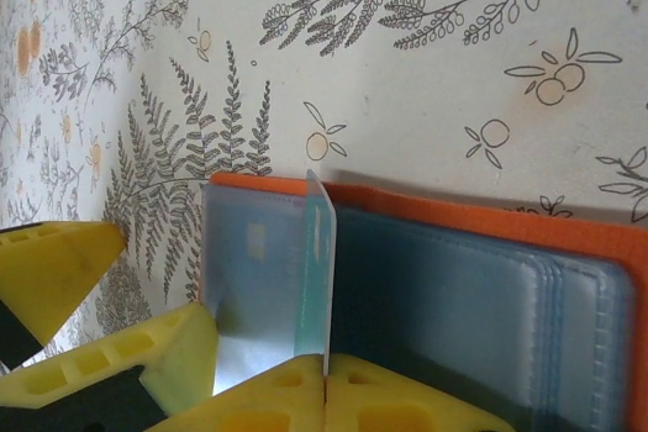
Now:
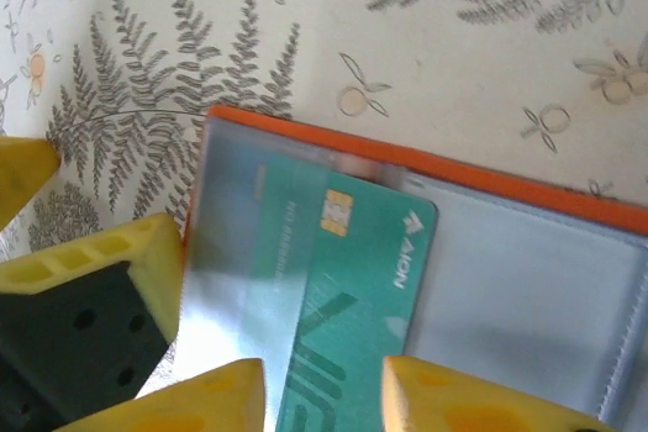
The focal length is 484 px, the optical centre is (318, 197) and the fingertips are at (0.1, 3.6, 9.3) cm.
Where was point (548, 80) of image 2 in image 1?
[482, 93]
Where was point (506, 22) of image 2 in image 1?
[435, 42]
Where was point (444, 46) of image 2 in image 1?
[385, 76]
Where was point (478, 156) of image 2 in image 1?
[429, 183]
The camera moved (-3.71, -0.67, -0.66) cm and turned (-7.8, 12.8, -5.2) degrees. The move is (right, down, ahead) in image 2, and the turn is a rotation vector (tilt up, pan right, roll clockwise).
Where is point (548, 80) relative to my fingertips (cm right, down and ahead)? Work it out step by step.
Match in image 1: (482, 93)
Lens distortion: small
Corrected for the turn = (482, 93) rotated by (7.8, -12.8, 5.2) degrees = (383, 39)
Shift in x = 383 - 548 = -165 px
Pixels from centre = 383 - 318 = 65 px
Depth = (focal length * move right - pixels from centre * move ahead) / shift = (484 * (-3.71) - 65 * (-0.66)) / (-165) = (-1795.64 - (-42.9)) / (-165) = -1752.74 / (-165) = 10.6 cm
Right of the camera = (x - centre x) * depth / focal length = (548 - 318) * 10.6 / 484 = 5.0 cm
Down from the camera = (y - centre y) * depth / focal length = (80 - 197) * 10.6 / 484 = -2.6 cm
From the fingertips = (right, down, depth) - fingertips = (5.0, -2.6, 10.6) - (0.1, 3.6, 9.3) = (4.9, -6.2, 1.3) cm
Is that point where the fingertips would close? no
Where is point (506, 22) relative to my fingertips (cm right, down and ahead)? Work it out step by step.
Match in image 1: (435, 42)
Lens distortion: small
Corrected for the turn = (435, 42) rotated by (7.8, -12.8, 5.2) degrees = (345, -21)
Shift in x = 345 - 506 = -161 px
Pixels from centre = 345 - 318 = 27 px
Depth = (focal length * move right - pixels from centre * move ahead) / shift = (484 * (-3.71) - 27 * (-0.66)) / (-161) = (-1795.64 - (-17.82)) / (-161) = -1777.82 / (-161) = 11.0 cm
Right of the camera = (x - centre x) * depth / focal length = (506 - 318) * 11.0 / 484 = 4.3 cm
Down from the camera = (y - centre y) * depth / focal length = (22 - 197) * 11.0 / 484 = -4.0 cm
From the fingertips = (right, down, depth) - fingertips = (4.3, -4.0, 11.0) - (0.1, 3.6, 9.3) = (4.2, -7.6, 1.7) cm
Is that point where the fingertips would close? no
